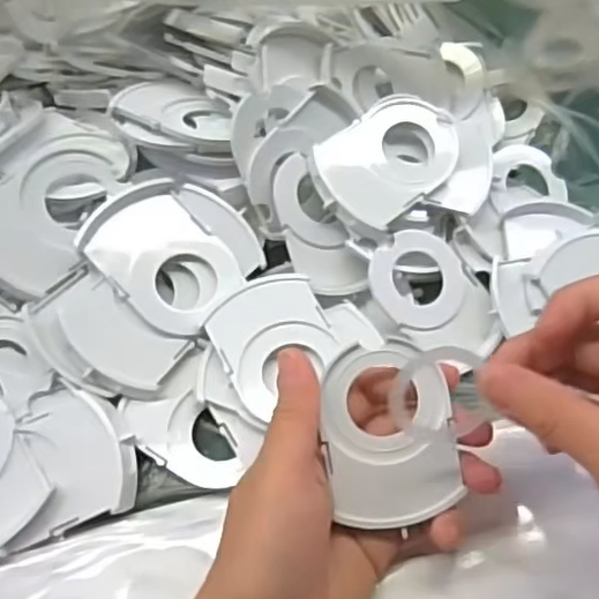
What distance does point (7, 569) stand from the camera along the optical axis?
12.62 inches

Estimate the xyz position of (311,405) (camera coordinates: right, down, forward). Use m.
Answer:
(0.006, 0.042, 0.279)

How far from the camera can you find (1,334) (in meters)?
0.360

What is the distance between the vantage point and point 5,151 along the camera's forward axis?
0.374 metres

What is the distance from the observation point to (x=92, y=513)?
324 mm

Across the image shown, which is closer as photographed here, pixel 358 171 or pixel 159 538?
pixel 159 538

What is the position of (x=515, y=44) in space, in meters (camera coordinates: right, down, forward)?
(0.156, -0.183, 0.482)

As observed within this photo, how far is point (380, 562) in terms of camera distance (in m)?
0.293

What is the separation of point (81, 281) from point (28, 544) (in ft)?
0.394

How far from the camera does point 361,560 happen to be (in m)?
0.290

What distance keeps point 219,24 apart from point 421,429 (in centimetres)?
25.7

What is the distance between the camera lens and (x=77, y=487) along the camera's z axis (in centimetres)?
32.7

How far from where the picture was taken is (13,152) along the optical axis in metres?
0.378

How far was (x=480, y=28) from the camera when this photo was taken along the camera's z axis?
0.475m

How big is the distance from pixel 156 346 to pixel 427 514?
5.98 inches

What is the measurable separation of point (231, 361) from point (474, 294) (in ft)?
0.435

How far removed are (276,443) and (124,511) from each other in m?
0.099

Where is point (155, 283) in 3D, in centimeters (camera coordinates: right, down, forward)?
(-7.0, -0.8, 36.1)

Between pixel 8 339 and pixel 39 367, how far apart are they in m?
0.021
